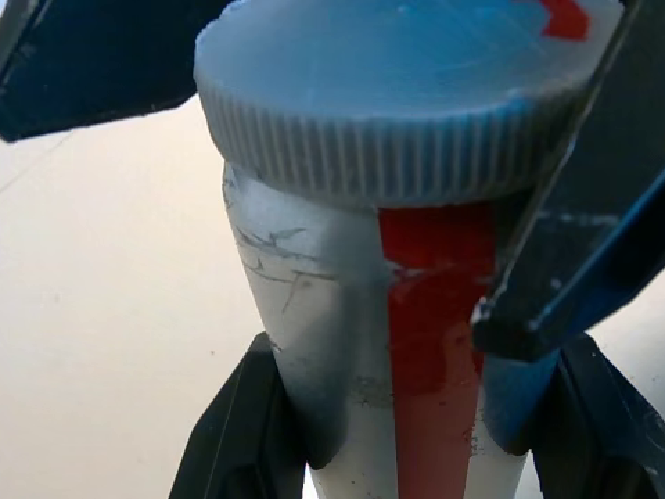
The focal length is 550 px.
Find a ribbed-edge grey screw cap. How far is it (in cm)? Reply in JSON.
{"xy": [352, 89], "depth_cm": 5.3}
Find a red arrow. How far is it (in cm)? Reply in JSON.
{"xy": [568, 24], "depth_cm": 6.0}
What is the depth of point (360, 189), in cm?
5.5
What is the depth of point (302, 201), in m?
0.060
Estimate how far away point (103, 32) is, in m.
0.091
